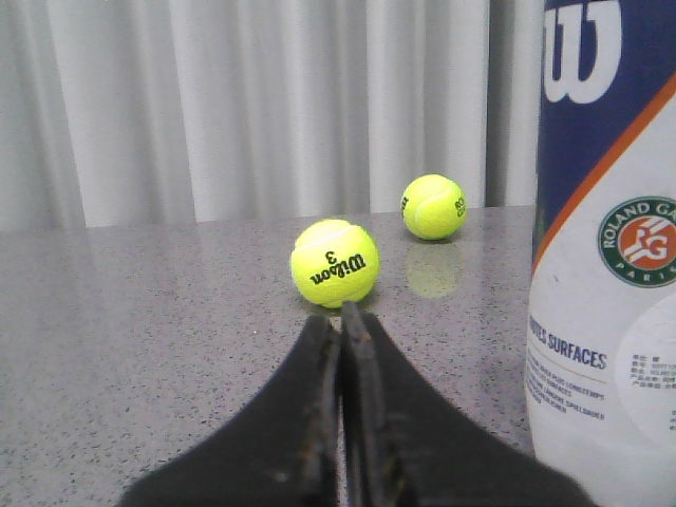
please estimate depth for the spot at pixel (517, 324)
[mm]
approx. 360 millimeters
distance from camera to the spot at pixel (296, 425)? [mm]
approx. 72 millimeters
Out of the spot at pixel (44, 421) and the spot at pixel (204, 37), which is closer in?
the spot at pixel (44, 421)
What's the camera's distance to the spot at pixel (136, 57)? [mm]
approx. 635 millimeters
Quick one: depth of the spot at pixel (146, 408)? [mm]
approx. 290 millimeters
